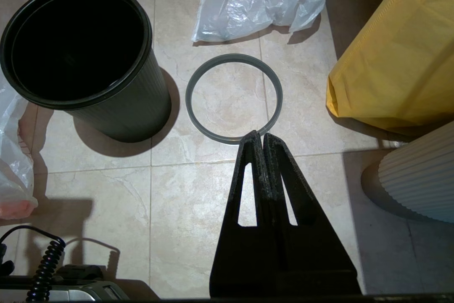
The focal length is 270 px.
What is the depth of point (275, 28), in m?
0.78
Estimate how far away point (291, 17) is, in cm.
71.0
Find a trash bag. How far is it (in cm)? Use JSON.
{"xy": [230, 19], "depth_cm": 72.4}
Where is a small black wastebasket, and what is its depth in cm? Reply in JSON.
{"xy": [79, 65], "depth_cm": 62.1}
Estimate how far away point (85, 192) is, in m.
0.66
